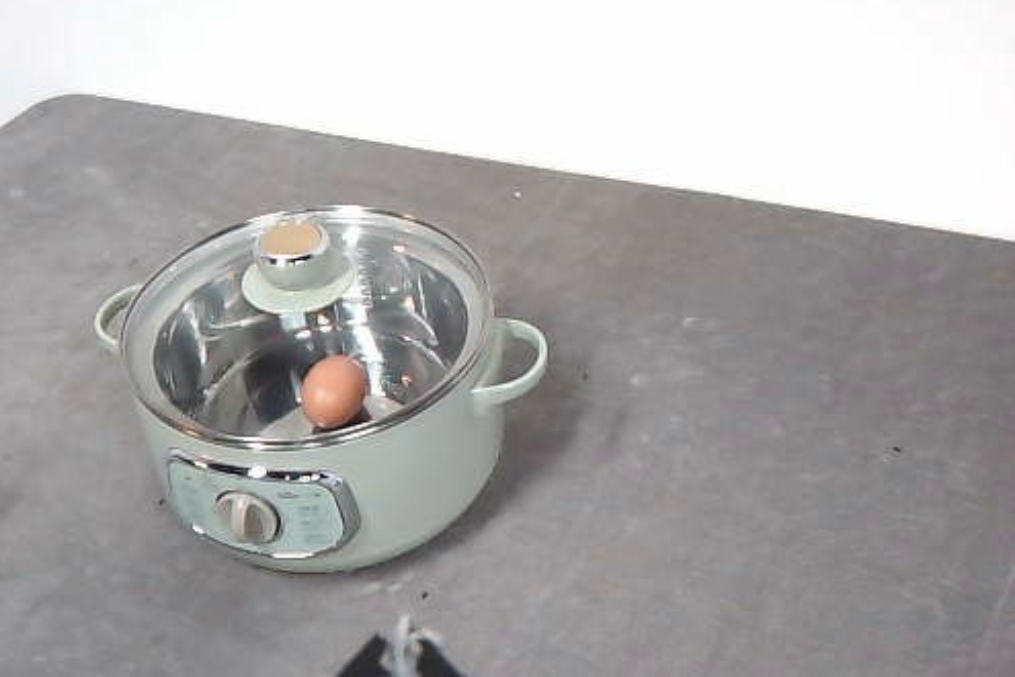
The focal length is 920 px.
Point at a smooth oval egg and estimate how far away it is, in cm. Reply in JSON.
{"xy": [335, 388], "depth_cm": 63.0}
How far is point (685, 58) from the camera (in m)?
0.809
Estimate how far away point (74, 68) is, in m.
1.129
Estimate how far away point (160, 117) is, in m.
1.083
